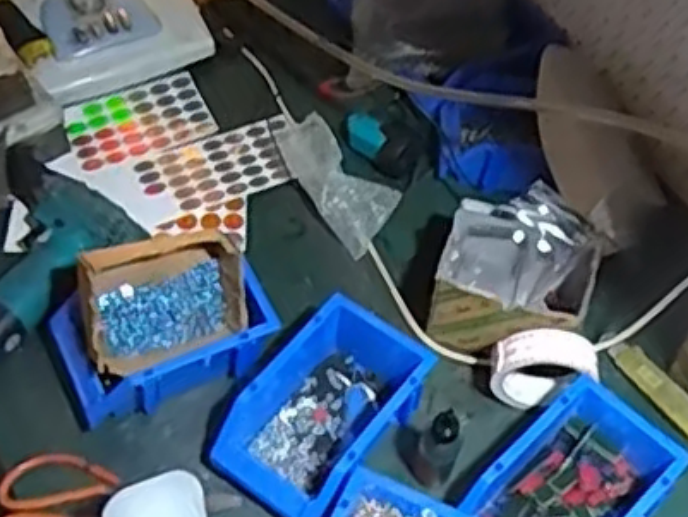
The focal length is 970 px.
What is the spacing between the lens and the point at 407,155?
1065mm

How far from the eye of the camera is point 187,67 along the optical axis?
1145mm

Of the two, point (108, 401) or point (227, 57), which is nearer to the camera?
point (108, 401)

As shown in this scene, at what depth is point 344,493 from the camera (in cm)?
77.4

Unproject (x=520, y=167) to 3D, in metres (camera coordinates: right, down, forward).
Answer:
(0.189, -0.097, 1.034)

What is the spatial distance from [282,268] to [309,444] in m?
0.222

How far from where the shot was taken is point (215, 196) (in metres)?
1.082

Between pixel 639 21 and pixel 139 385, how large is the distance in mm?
646

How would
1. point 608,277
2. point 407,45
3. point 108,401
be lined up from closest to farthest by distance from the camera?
1. point 108,401
2. point 608,277
3. point 407,45

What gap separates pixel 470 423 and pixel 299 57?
52.4 centimetres

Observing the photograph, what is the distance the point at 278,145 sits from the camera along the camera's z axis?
3.585 feet

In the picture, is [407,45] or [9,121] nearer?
[9,121]

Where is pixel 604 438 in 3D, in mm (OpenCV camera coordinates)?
(228, 157, 843)

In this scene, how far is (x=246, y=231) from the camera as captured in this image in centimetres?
103.5

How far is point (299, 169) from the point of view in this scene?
106.8 centimetres

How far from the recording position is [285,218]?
3.448 feet

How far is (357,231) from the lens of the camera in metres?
1.003

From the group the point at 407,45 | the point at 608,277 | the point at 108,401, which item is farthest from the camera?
the point at 407,45

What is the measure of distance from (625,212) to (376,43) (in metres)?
0.343

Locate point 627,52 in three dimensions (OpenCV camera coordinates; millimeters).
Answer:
(312, -227, 1069)

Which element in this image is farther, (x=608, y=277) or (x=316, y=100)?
(x=316, y=100)

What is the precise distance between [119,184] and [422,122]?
0.356 metres

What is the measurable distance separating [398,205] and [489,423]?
0.827ft
